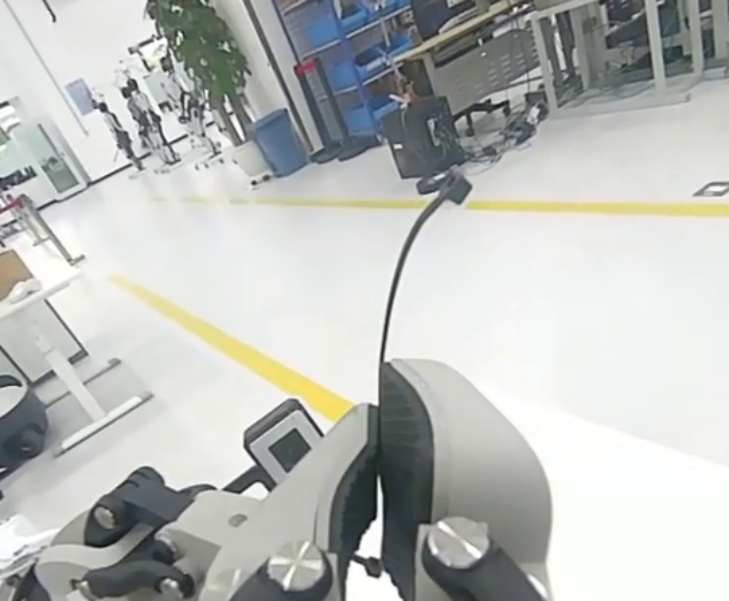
Operator: Could you tell me how far apart the spot at (x=127, y=401) and the spot at (x=622, y=570) really are?
Robot: about 280 cm
Operator: is the camera less than 1400 cm away from the spot at (x=131, y=15)
(yes/no)
Robot: yes
Operator: Range to the spot at (x=682, y=231)?
Robot: about 227 cm
Operator: Estimate the distance between the camera and the spot at (x=626, y=300).
Robot: about 202 cm
Operator: Work out how far the spot at (x=155, y=253) is from the camera's viewpoint.
Robot: about 549 cm
